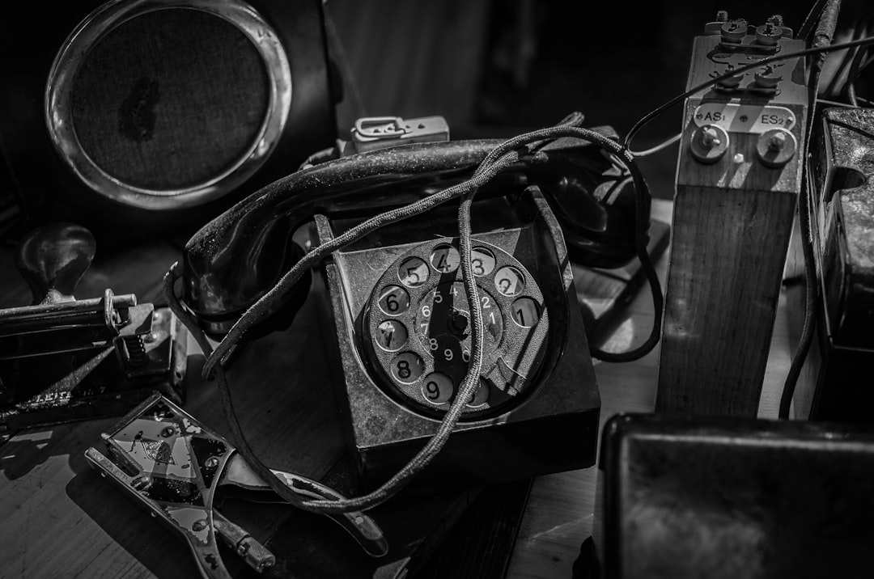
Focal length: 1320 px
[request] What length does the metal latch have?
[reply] 5.5 centimeters.
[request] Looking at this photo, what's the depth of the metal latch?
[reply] 74.5 centimeters.
